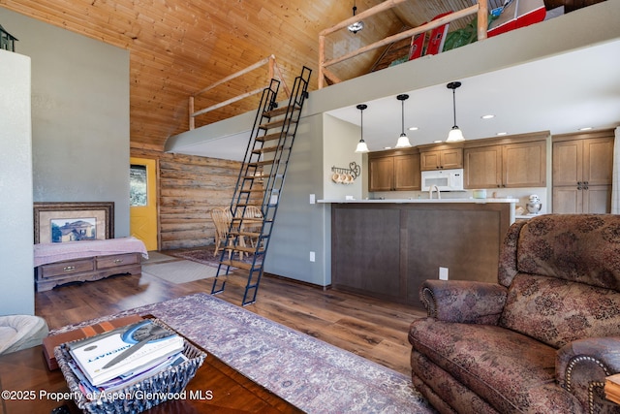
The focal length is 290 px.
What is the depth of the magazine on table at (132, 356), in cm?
95.2
